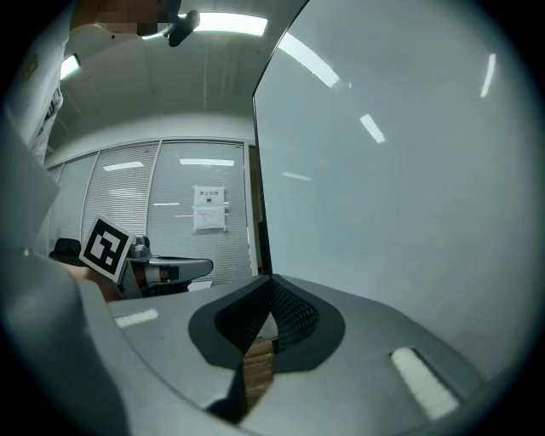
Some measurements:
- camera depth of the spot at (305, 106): 18.0 centimeters
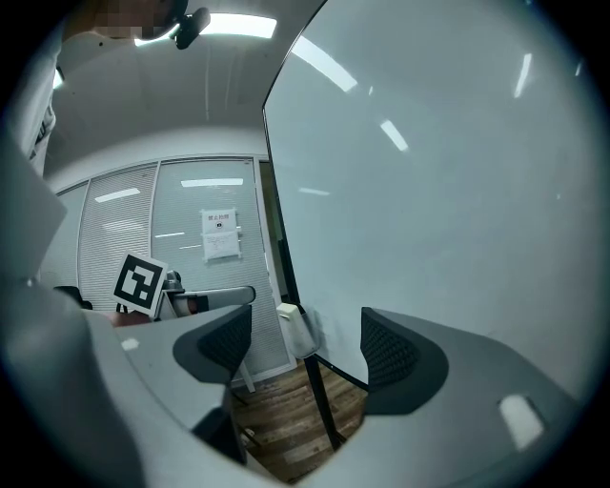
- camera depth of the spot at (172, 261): 97.9 centimeters
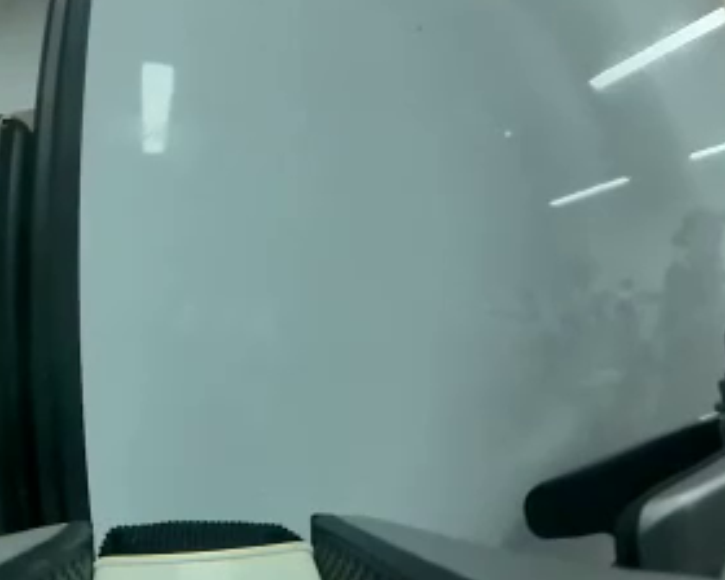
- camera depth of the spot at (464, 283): 18.5 centimeters
